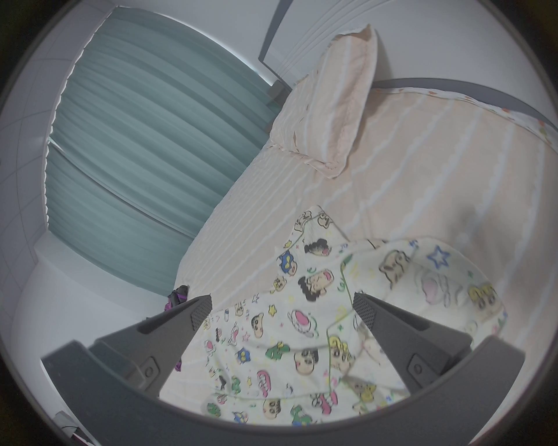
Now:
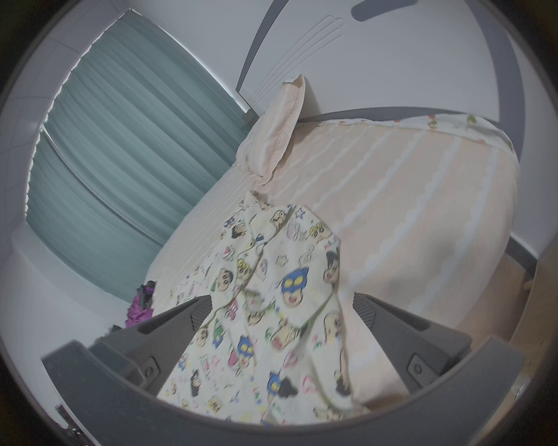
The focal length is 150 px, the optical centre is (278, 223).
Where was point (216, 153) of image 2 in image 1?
[242, 135]
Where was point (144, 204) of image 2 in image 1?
[168, 198]
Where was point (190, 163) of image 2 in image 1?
[213, 149]
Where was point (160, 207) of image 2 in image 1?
[186, 200]
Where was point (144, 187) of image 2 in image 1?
[166, 180]
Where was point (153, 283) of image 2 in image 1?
[186, 288]
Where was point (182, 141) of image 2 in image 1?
[202, 125]
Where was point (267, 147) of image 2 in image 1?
[333, 120]
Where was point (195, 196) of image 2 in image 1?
[222, 184]
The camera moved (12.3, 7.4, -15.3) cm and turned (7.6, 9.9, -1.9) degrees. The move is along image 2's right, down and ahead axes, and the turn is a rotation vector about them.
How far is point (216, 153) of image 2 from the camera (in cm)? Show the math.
Match in image 1: (242, 135)
Lens distortion: too large to triangulate
Depth ≈ 141.5 cm
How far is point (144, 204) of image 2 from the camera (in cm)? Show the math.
Match in image 1: (168, 198)
Lens distortion: too large to triangulate
Depth ≈ 129.4 cm
